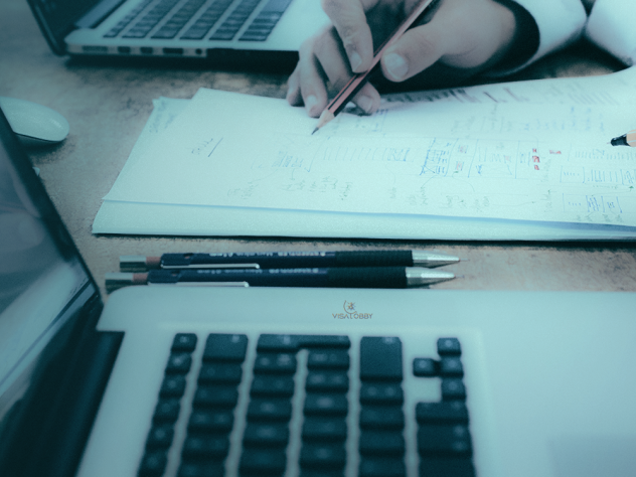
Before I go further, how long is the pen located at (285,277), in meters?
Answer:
0.136
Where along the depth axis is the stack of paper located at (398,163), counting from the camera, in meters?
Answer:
0.293
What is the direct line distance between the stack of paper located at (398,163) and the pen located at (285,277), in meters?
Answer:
0.099
